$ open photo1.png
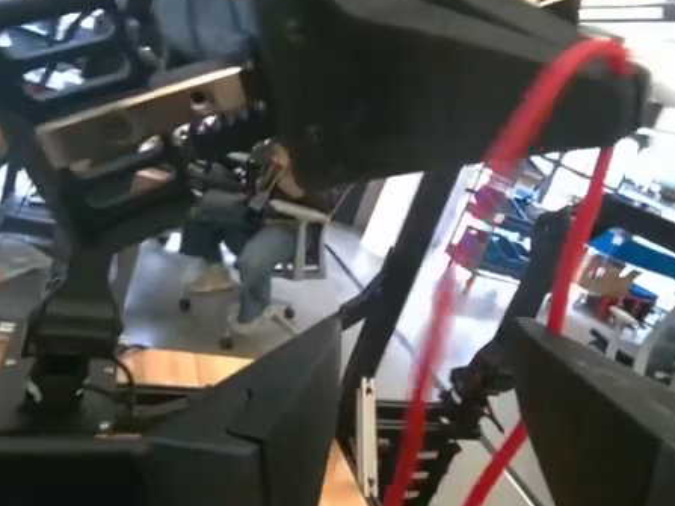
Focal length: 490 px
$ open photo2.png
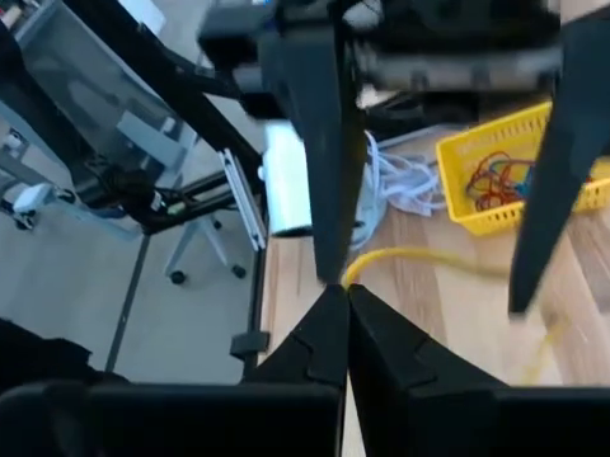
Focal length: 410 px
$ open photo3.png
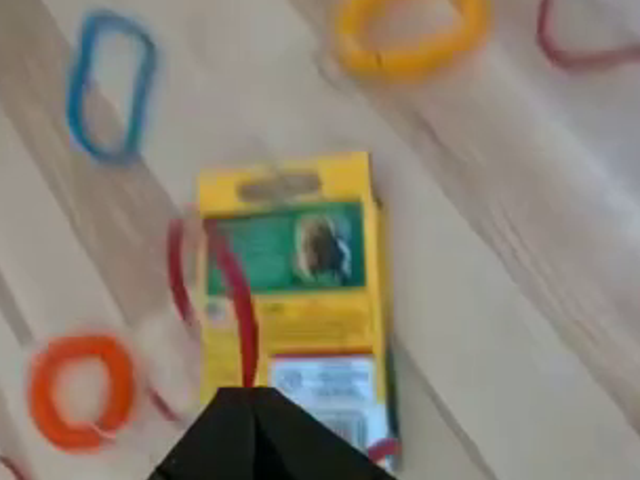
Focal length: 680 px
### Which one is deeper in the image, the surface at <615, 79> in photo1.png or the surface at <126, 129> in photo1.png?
It would be the surface at <126, 129> in photo1.png.

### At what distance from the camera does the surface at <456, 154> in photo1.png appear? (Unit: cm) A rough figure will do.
Roughly 11 cm from the viewpoint.

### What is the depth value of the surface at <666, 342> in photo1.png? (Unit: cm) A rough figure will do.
Its depth is about 256 cm.

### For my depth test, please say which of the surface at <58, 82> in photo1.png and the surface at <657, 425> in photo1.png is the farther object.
The surface at <58, 82> in photo1.png.

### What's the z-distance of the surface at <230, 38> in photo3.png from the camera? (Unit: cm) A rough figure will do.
Its depth is about 30 cm.

